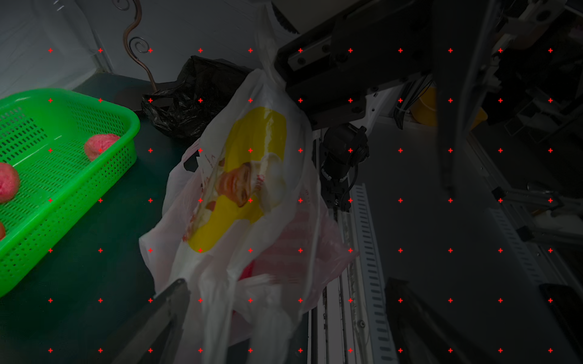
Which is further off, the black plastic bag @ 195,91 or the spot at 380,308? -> The black plastic bag @ 195,91.
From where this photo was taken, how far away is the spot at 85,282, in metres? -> Approximately 0.318m.
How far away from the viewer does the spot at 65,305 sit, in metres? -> Approximately 0.298m.
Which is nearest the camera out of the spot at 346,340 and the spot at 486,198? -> The spot at 346,340.
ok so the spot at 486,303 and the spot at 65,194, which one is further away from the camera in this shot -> The spot at 486,303.
